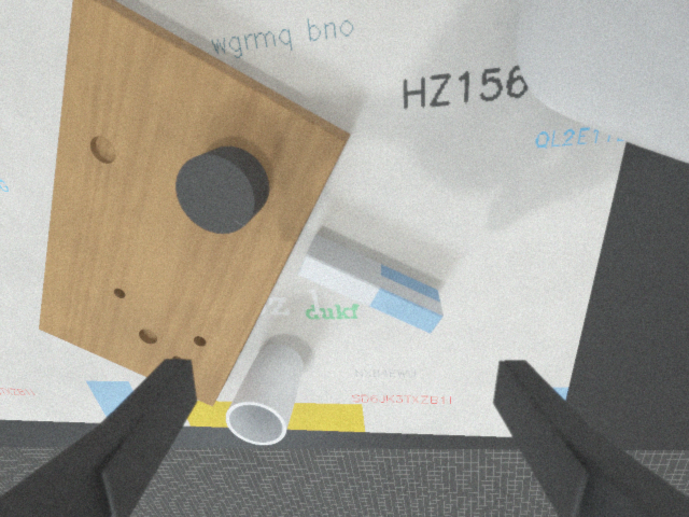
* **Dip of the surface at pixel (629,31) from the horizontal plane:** 89°
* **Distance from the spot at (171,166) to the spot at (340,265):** 3in
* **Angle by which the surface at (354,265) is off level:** 90°
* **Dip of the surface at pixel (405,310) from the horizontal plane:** 0°
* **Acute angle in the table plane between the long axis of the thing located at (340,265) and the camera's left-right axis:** 24°
